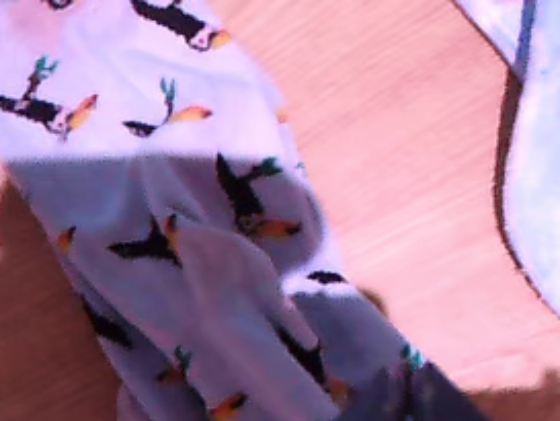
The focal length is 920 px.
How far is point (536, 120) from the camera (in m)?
0.287
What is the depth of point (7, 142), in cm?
26.1
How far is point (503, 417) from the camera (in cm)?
28.3
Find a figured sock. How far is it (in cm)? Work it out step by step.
Position in the image: (132, 124)
Edges: (56, 250), (287, 130)
Size in pixels = √((287 − 56)² + (250 − 130)²) = 260 px
Real size ≈ 7.4 cm
Distance = focal length × real size / size in pixels = 920 × 7.4 / 260 = 26.2 cm
